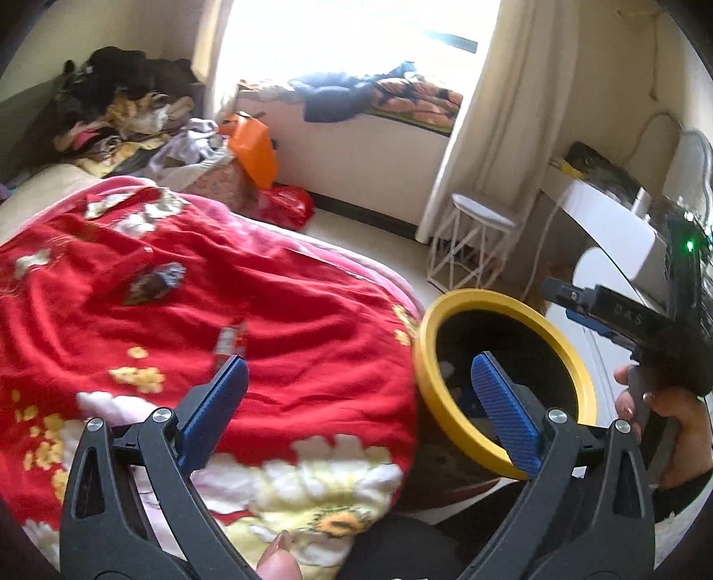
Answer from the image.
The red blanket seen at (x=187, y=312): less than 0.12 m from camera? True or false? False
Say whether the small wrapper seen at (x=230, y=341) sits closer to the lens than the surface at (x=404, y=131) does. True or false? True
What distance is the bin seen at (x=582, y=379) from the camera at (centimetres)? About 26.5 cm
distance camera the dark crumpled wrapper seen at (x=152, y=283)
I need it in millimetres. About 236 mm
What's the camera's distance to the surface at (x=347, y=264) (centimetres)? About 38.5 cm
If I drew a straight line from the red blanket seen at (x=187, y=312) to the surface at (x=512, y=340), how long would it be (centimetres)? About 44.1 cm
